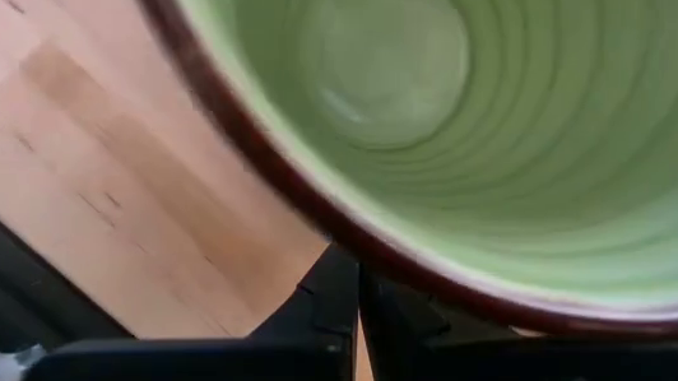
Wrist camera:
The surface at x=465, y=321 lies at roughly 6.4cm from the camera.
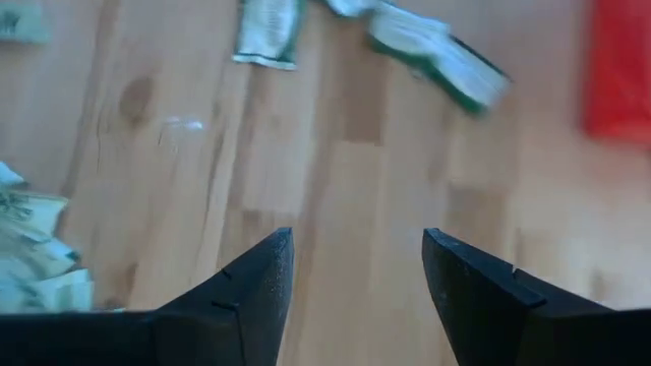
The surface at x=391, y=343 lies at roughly 18.6cm from the camera.
